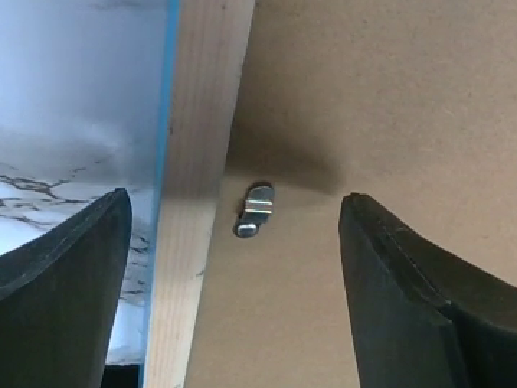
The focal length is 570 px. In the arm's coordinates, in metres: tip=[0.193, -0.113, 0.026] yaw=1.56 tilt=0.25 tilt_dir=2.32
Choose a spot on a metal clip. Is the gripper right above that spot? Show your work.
Metal clip: pixel (257, 202)
Where the gripper would land: (231, 172)
Gap right in the picture ≈ 0.007 m
Gap up in the picture ≈ -0.014 m
Picture right, in the arm's axes = (cos(yaw), sin(yaw)) = (cos(1.56), sin(1.56)) = (0.011, 1.000)
Picture up, in the arm's axes = (-sin(yaw), cos(yaw)) = (-1.000, 0.011)
Move = gap right × picture right + gap up × picture up = 0.007 × (0.011, 1.000) + (-0.014) × (-1.000, 0.011) = (0.014, 0.007) m
Target = tip + move = (0.193, -0.113) + (0.014, 0.007) = (0.207, -0.106) m
Distance to move = √(0.014² + 0.007²) = 0.016 m
Lined up (within 0.02 m)? 0.016 < 0.02, so yes
